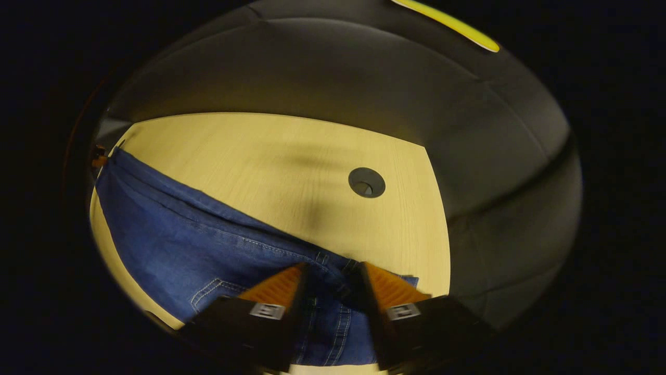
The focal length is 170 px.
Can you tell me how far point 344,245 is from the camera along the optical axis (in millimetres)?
174

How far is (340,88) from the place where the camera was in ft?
0.744

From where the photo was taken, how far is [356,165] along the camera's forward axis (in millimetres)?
249

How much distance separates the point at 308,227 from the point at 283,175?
89 millimetres

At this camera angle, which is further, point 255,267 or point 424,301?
point 255,267

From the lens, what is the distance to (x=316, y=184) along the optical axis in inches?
8.56

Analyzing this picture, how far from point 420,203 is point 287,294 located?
219 millimetres

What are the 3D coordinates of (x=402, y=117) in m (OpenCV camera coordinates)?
(0.130, -0.157, 0.265)

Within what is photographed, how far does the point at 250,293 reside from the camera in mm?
80

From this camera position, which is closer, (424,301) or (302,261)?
(424,301)

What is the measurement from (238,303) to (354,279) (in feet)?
0.352

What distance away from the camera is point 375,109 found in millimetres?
260

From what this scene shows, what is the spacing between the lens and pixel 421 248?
0.183m

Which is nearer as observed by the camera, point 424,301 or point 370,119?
point 424,301

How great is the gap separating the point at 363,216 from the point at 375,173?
3.35 inches

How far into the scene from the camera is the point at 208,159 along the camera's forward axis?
0.208 m

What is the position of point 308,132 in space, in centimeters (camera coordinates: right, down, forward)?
(-4.6, -12.1, 27.9)

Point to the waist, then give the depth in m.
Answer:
[333,273], 0.138 m
